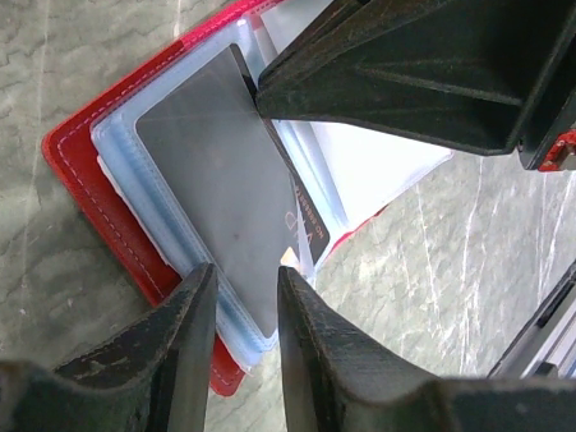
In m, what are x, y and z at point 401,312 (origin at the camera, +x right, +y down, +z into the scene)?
(0.058, 0.050, 0.263)

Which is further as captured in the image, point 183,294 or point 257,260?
point 257,260

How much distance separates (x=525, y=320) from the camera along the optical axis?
401 millimetres

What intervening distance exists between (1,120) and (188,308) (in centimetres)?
6.6

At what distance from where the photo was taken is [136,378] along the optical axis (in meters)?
0.065

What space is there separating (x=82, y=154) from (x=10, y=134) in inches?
0.70

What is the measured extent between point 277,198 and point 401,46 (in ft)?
0.213

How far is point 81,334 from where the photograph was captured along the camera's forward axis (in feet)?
0.448

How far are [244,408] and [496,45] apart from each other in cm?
14.6

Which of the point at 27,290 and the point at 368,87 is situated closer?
the point at 27,290

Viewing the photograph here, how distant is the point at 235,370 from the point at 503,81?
0.405 feet

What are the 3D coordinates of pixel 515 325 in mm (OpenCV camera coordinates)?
(169, 82, 385)

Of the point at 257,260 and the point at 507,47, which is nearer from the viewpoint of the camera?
the point at 507,47

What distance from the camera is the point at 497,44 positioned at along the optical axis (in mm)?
136

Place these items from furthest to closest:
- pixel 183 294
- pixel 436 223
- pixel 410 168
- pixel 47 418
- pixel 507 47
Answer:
pixel 436 223
pixel 410 168
pixel 507 47
pixel 183 294
pixel 47 418

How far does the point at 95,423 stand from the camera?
1.75 inches

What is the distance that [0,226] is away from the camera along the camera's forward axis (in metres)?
0.119

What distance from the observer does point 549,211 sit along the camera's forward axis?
0.426m

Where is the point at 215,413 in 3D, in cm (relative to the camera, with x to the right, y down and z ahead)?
(-2.6, 7.0, 17.5)

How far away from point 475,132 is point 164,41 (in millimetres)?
99

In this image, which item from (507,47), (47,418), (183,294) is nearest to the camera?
(47,418)

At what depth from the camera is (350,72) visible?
14.8 centimetres

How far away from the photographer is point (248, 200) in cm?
16.4
